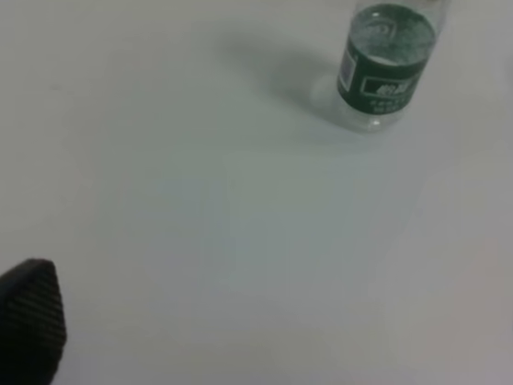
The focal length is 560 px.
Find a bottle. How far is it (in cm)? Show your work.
Position in the image: (400, 14)
Edges: (353, 17), (432, 49)
Size in pixels = sqrt((432 - 353)^2 + (49 - 17)^2) = 85 px
Real size ≈ 5.1 cm
Depth = focal length * real size / size in pixels = 560 * 5.1 / 85 = 33.6 cm
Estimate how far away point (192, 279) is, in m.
0.325
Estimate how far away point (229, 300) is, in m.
0.318
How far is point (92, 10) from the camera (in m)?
0.462
